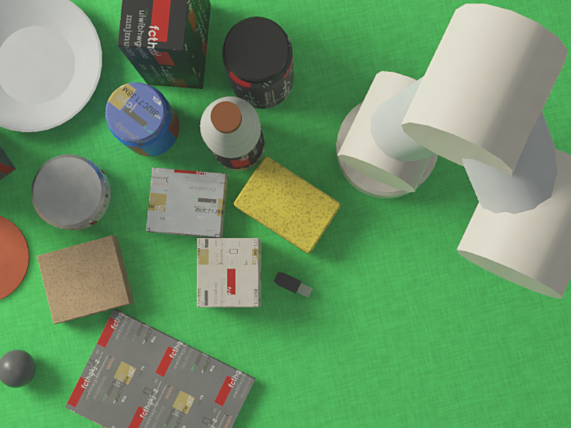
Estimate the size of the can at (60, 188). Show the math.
Physical size ≈ 8.8 cm
Opposite edges: (33, 179), (108, 204)
Size in the image = √((108 - 33)² + (204 - 179)²) = 79 px
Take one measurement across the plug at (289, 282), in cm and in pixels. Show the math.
Physical size ≈ 4.4 cm
Opposite edges: (275, 276), (310, 293)
Size in the image = √((310 - 275)² + (293 - 276)²) = 39 px
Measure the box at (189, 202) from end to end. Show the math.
Physical size ≈ 8.5 cm
Opposite edges: (149, 199), (224, 206)
Size in the image = √((224 - 149)² + (206 - 199)²) = 75 px
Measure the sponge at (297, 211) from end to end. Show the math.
Physical size ≈ 10.1 cm
Opposite edges: (249, 180), (324, 229)
Size in the image = √((324 - 249)² + (229 - 180)²) = 90 px
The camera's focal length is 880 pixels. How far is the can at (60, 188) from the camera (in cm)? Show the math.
Depth = focal length × physical size / size in the image = 880 × 8.8 / 79 = 98.0 cm
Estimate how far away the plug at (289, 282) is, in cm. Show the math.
Depth = focal length × physical size / size in the image = 880 × 4.4 / 39 = 99.3 cm
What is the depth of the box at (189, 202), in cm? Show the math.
Depth = focal length × physical size / size in the image = 880 × 8.5 / 75 = 99.7 cm
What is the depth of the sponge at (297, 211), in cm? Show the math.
Depth = focal length × physical size / size in the image = 880 × 10.1 / 90 = 98.8 cm
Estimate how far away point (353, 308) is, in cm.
100.9
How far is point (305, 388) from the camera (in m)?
1.003
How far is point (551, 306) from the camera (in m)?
1.005
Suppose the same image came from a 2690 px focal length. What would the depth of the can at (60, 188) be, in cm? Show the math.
Depth = focal length × physical size / size in the image = 2690 × 8.8 / 79 = 299.6 cm
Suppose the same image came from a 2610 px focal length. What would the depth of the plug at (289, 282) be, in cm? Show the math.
Depth = focal length × physical size / size in the image = 2610 × 4.4 / 39 = 294.5 cm
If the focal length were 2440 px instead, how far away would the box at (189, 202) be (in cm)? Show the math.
Depth = focal length × physical size / size in the image = 2440 × 8.5 / 75 = 276.5 cm
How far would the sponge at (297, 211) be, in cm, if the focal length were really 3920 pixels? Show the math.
Depth = focal length × physical size / size in the image = 3920 × 10.1 / 90 = 439.9 cm
